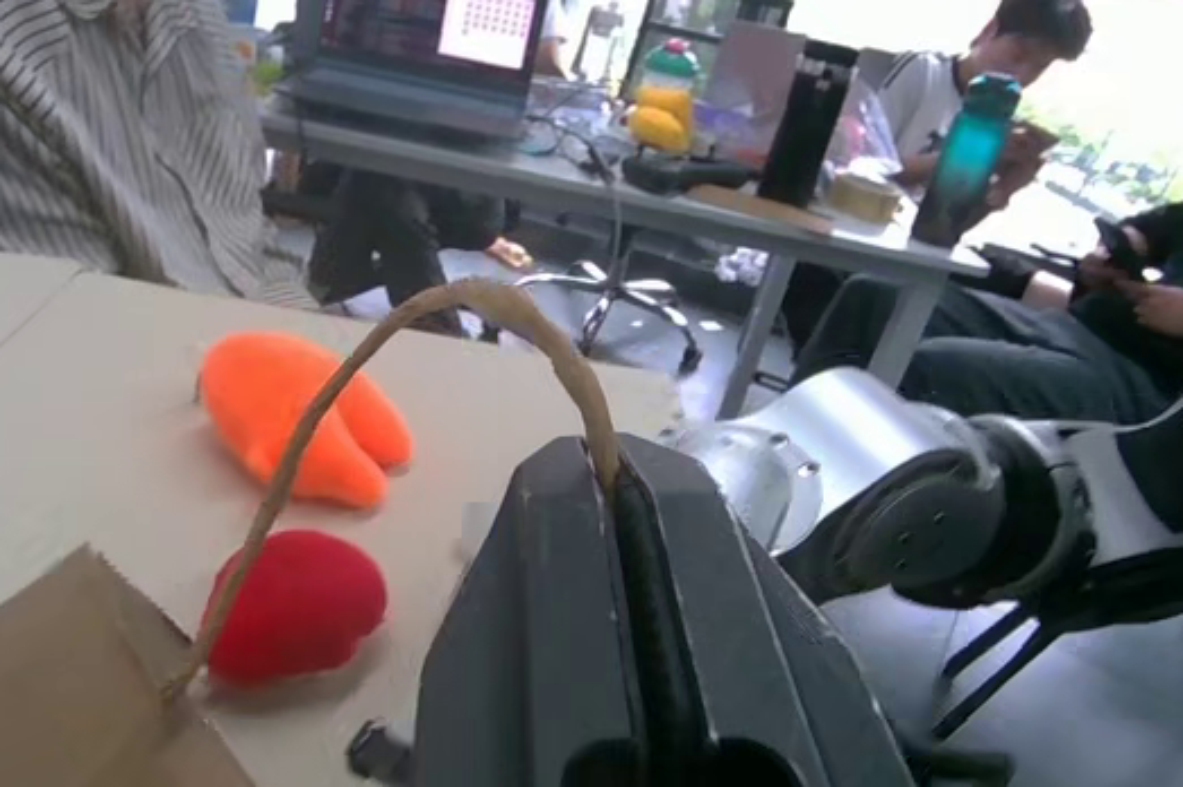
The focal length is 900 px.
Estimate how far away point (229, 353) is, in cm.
47.6
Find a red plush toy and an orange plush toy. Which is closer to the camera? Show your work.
Red plush toy: pixel (313, 591), depth: about 33.9 cm
Orange plush toy: pixel (263, 381), depth: about 46.4 cm
Compare the depths: 33.9 < 46.4
Answer: red plush toy
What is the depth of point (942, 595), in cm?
31.9
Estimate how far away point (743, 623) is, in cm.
6.4
